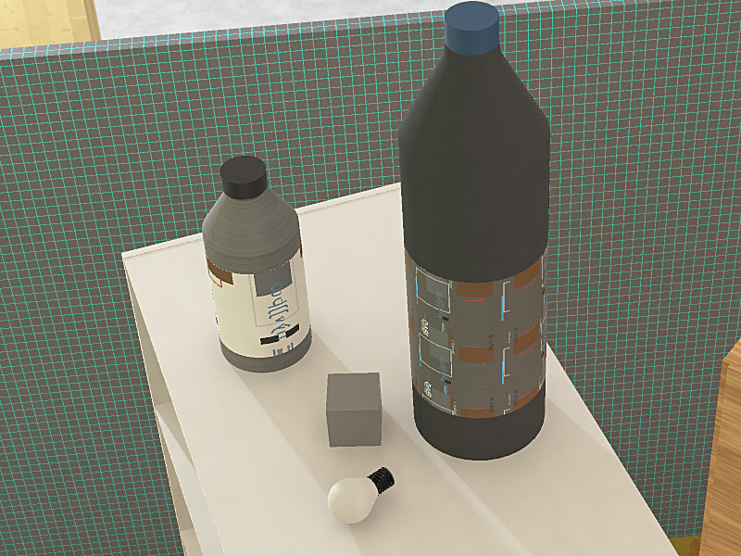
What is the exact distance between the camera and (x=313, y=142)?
168.7 cm

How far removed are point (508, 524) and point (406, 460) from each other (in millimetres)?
86

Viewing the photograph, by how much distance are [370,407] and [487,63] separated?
0.266 m

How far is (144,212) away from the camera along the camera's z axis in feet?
5.683

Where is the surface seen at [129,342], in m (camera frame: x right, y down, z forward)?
(-0.276, 0.074, 1.854)

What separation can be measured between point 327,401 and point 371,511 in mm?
78

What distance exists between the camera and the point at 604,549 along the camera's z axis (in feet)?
3.269

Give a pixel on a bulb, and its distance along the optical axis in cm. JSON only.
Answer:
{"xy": [357, 495], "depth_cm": 100.7}

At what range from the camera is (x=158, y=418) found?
52.21 inches

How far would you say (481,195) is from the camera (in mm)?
911

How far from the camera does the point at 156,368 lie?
1.312 m

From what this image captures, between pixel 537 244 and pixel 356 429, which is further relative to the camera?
pixel 356 429

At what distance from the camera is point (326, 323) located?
3.819 ft

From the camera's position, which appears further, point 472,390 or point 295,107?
point 295,107

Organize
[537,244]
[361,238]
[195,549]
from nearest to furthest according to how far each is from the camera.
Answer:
[537,244]
[361,238]
[195,549]

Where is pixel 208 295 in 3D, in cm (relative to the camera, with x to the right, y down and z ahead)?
(-11.9, 1.3, 119.5)

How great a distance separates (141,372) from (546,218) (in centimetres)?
100.6

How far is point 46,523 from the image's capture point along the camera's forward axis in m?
2.047
